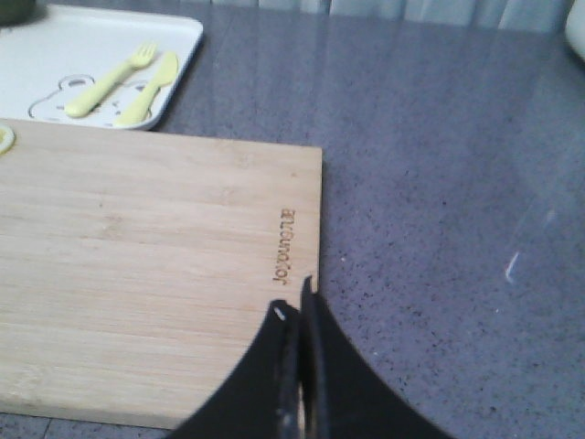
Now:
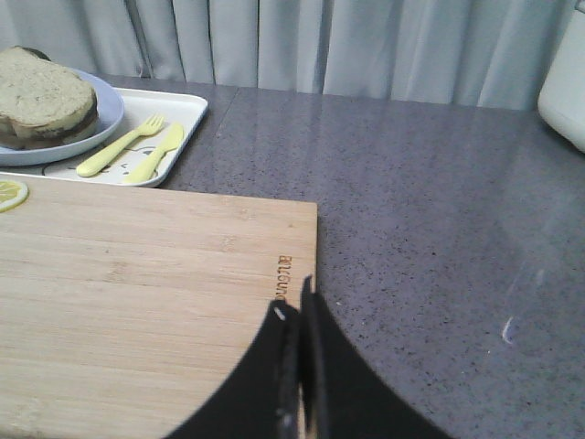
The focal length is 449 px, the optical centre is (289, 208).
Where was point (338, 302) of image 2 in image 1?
[343, 258]
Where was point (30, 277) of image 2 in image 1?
[22, 234]
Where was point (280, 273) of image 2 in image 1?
[282, 228]
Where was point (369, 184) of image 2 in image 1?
[378, 123]
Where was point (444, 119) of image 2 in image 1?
[462, 45]
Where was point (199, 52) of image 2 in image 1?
out of view
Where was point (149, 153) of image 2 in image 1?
[142, 89]
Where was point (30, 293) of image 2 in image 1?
[23, 252]
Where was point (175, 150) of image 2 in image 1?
[169, 85]
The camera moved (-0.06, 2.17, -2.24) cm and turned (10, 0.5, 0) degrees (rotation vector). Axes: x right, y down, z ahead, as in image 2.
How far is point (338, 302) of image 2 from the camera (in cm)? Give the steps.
In image 1: (343, 258)
Lens distortion: small
With the camera's turn undone = (343, 258) rotated by (-10, -0.5, 0) degrees = (341, 340)
Disparity in y = 340 − 302 = 38 px
Pixels from centre = 340 − 208 = 132 px
Depth = (focal length × move down − pixels from centre × move ahead) ÷ disparity = (449 × 2.17 − 132 × (-2.24)) ÷ 38 = (974.33 − (-295.68)) ÷ 38 = 1270.01 ÷ 38 = 33.4 cm
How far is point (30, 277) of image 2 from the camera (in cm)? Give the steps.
In image 1: (22, 234)
Lens distortion: small
With the camera's turn undone = (22, 234) rotated by (-10, -0.5, 0) degrees = (10, 315)
Disparity in y = 315 − 277 = 38 px
Pixels from centre = 315 − 208 = 107 px
Depth = (focal length × move down − pixels from centre × move ahead) ÷ disparity = (449 × 2.17 − 107 × (-2.24)) ÷ 38 = (974.33 − (-239.68)) ÷ 38 = 1214.01 ÷ 38 = 31.9 cm
